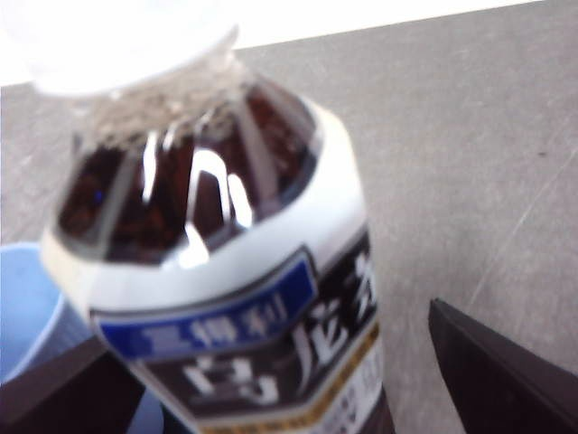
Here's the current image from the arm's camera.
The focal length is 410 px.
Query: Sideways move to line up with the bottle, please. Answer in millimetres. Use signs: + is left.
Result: 14
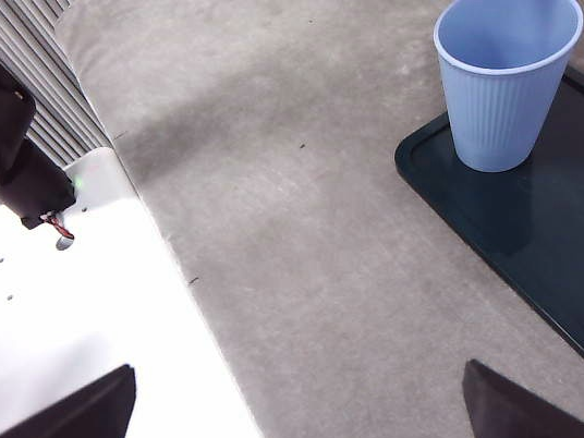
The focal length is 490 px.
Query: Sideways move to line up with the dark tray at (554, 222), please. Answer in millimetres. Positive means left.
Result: -177
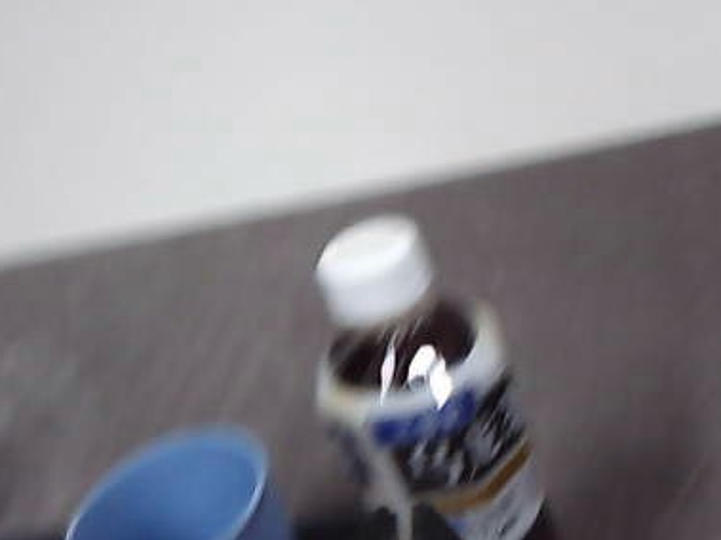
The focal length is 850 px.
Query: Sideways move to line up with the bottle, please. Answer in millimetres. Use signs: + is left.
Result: -4
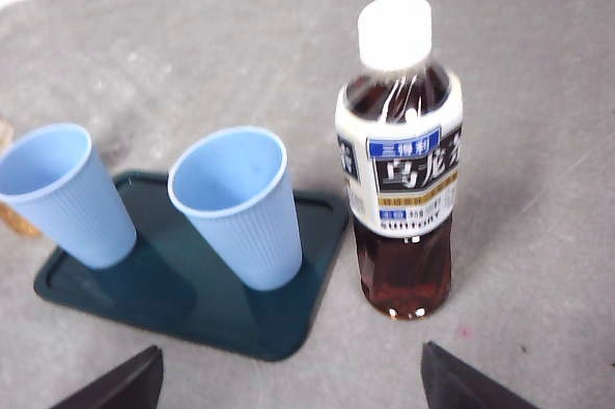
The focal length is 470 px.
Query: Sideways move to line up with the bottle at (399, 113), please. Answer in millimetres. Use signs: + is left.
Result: -47
